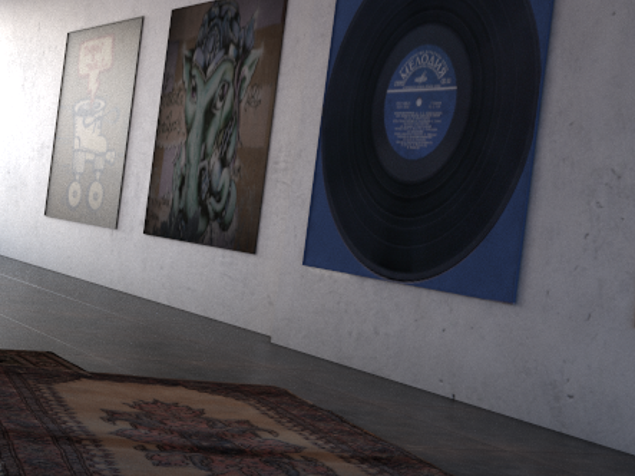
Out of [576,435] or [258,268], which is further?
[258,268]

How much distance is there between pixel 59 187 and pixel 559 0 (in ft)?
27.6

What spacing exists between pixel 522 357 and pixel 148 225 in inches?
226

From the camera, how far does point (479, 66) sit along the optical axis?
7.25 meters

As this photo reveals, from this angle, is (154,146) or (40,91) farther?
(40,91)

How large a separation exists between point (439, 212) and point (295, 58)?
8.69 feet

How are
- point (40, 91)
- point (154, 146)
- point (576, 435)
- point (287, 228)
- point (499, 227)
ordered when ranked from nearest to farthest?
point (576, 435) → point (499, 227) → point (287, 228) → point (154, 146) → point (40, 91)

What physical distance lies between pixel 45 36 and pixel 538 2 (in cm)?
944

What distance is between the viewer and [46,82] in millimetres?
14858

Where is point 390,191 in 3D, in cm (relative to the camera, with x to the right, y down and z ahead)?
(45, -29, 790)

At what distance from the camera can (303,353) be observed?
856 centimetres

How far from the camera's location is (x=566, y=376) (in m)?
6.40

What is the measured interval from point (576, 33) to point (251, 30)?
4208mm

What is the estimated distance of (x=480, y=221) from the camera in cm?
710

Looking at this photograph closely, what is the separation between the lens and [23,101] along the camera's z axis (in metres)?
15.6

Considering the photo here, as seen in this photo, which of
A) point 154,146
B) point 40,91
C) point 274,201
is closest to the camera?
point 274,201

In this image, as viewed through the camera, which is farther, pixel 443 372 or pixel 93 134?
pixel 93 134

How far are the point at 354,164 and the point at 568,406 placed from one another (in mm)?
2536

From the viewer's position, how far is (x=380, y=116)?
318 inches

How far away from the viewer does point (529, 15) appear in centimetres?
692

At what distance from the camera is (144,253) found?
11763 millimetres

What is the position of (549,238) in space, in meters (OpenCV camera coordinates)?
(1.19, 0.00, 6.61)

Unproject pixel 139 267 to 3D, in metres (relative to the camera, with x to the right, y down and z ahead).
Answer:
(-1.67, 0.27, 11.82)
